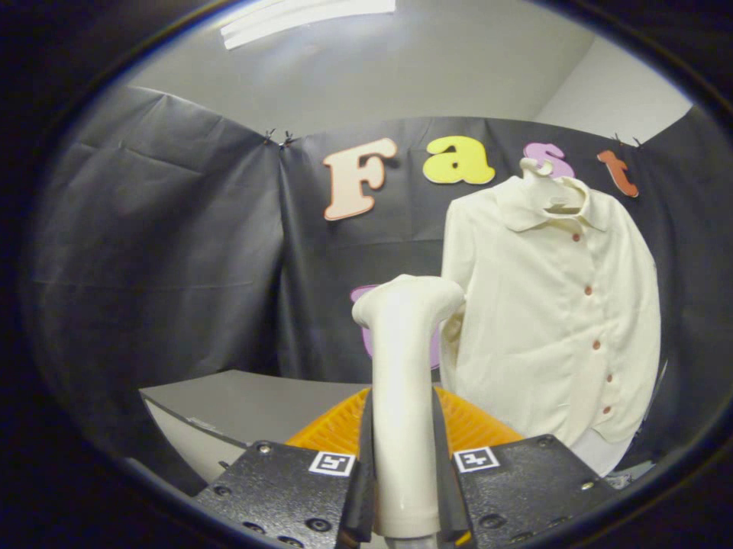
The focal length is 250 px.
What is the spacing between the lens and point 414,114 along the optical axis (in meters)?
0.945

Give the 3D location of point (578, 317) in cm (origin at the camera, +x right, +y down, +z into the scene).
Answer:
(30.3, 7.0, 26.1)

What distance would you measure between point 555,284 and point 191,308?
778 mm

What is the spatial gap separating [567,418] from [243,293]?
2.603 ft

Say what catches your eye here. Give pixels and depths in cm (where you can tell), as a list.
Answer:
- shirt [556, 320]: 27.1 cm
- hanger [538, 171]
- grey table [239, 404]: 31.6 cm

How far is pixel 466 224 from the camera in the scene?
0.357 metres

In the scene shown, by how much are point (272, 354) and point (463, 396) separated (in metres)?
0.601

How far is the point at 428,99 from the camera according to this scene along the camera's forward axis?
47.04 inches

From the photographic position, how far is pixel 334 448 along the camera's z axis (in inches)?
3.05

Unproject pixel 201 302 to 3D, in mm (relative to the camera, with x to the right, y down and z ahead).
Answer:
(-444, 76, 557)

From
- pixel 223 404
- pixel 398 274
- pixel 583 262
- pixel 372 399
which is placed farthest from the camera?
pixel 398 274

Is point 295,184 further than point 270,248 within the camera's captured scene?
Yes

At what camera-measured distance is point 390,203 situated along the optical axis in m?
0.756

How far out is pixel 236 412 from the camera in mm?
279

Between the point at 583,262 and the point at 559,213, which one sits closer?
the point at 583,262

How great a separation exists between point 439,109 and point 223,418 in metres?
1.766

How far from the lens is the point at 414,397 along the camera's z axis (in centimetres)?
11.1

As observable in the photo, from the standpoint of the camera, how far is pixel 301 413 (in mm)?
303
